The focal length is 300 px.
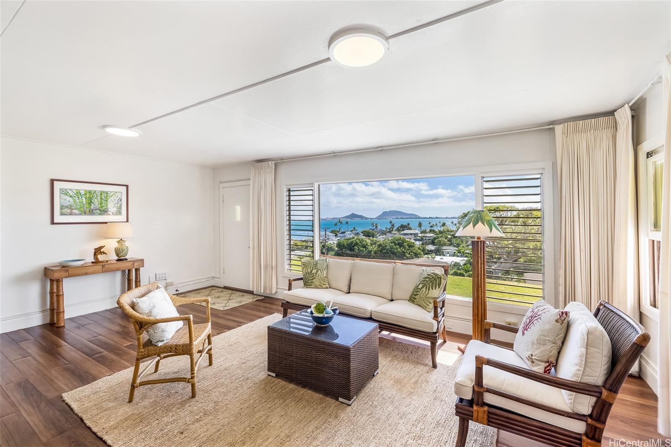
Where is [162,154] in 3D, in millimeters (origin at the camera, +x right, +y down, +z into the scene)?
(-2886, -1151, 4969)

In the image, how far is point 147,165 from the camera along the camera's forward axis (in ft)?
17.4

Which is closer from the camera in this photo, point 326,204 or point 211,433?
point 211,433

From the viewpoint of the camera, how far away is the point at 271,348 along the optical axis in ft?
9.08

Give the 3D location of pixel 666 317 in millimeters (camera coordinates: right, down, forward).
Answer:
(2187, 622, 1968)

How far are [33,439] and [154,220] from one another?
13.0ft

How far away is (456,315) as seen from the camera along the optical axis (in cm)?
390

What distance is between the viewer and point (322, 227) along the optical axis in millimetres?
5223

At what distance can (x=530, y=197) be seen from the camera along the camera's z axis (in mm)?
3469

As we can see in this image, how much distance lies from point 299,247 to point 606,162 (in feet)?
14.0

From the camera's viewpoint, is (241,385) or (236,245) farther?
(236,245)

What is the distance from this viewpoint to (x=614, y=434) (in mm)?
2006

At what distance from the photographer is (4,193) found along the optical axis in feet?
12.6

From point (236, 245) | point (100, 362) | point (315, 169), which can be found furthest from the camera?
point (236, 245)

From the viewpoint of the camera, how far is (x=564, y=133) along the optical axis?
315 cm

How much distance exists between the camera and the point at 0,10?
1486mm

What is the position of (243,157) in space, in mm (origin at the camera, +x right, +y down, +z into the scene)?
(-1615, -1161, 5203)

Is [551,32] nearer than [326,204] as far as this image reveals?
Yes

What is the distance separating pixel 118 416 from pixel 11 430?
0.65m

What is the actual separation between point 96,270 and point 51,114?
2.31m

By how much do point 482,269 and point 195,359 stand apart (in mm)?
2975

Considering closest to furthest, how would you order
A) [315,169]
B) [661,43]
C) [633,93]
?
[661,43] < [633,93] < [315,169]

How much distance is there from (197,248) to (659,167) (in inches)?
264
